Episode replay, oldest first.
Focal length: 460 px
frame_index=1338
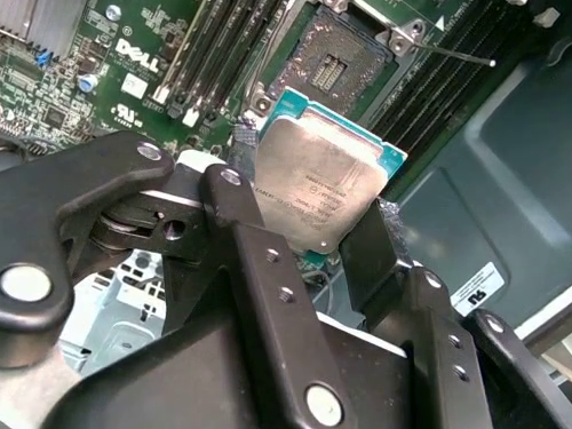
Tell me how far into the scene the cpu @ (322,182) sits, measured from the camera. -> Looks like 5.6 inches.
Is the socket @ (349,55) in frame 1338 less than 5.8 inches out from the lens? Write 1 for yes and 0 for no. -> 0
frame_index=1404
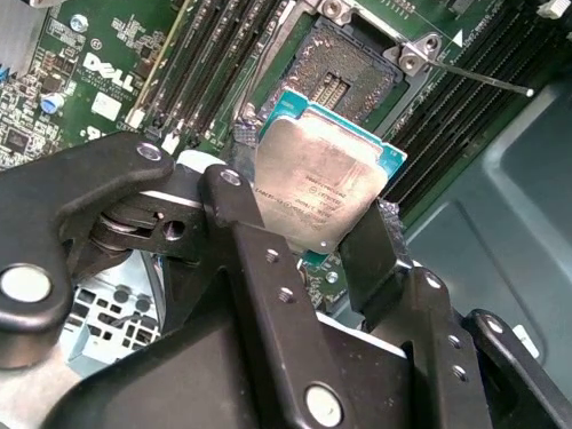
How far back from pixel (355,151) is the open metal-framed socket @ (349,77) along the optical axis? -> It's 3.5 inches farther away.
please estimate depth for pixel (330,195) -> Looks like 5.7 inches.
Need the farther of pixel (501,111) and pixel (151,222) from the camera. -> I'd go with pixel (501,111).
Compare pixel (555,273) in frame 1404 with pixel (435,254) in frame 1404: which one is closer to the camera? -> Pixel (555,273) in frame 1404, I think.
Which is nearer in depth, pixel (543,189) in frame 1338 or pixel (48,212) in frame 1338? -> pixel (48,212) in frame 1338
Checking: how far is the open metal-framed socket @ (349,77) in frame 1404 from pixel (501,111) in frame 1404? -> About 3.2 inches apart.
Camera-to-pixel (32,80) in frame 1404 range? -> It's roughly 9.0 inches from the lens.
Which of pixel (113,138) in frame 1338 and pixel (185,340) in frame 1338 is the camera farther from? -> My answer is pixel (113,138) in frame 1338.
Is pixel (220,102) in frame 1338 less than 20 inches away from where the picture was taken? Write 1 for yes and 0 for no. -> 1
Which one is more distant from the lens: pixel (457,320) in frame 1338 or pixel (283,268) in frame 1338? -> Pixel (457,320) in frame 1338 is further away.
